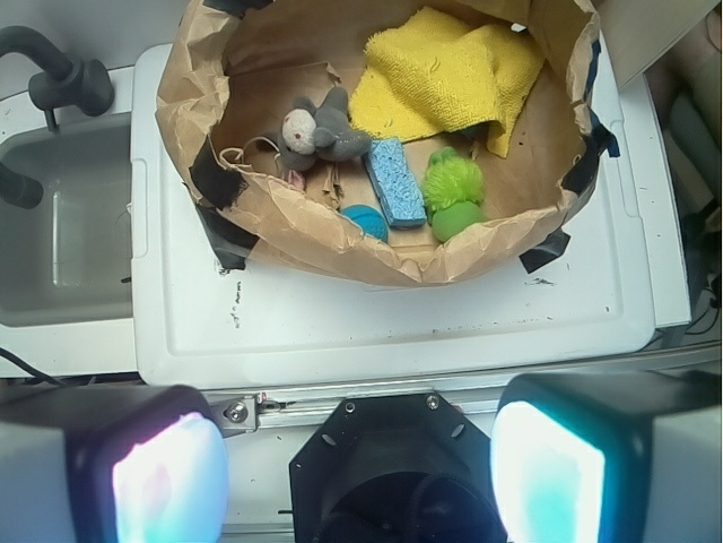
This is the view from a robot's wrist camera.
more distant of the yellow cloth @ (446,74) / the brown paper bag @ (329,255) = the yellow cloth
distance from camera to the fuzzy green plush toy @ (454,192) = 25.5cm
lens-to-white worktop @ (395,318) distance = 28.3cm
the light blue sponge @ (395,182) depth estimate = 26.8cm
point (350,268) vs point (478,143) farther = point (478,143)
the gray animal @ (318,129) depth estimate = 25.0cm
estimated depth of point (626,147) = 29.2cm
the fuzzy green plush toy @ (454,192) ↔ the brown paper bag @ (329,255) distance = 12.4cm
